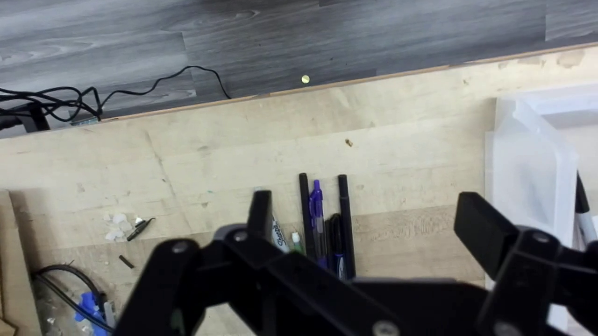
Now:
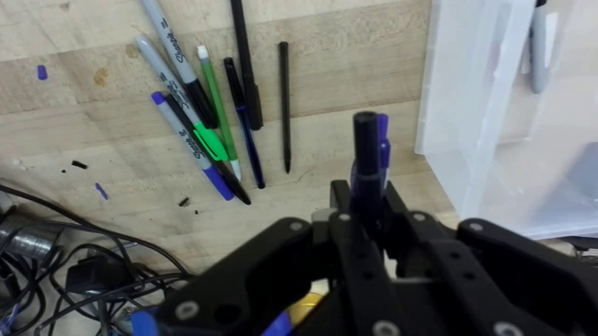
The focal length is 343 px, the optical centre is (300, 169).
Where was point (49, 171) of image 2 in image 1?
hidden
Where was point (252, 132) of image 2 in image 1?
hidden
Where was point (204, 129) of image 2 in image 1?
hidden
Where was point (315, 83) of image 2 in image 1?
[387, 262]
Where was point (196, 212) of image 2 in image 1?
out of view
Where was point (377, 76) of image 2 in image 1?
[442, 259]
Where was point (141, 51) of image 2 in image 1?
hidden
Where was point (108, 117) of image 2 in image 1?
hidden
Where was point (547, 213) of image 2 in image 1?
out of view
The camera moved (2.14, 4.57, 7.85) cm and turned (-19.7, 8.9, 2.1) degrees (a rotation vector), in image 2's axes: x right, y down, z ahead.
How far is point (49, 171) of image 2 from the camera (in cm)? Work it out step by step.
Same point in image 1: hidden, so can't triangulate
Depth ≈ 35.8 cm
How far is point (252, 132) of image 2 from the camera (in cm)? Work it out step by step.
Same point in image 1: hidden, so can't triangulate
Depth ≈ 34.5 cm
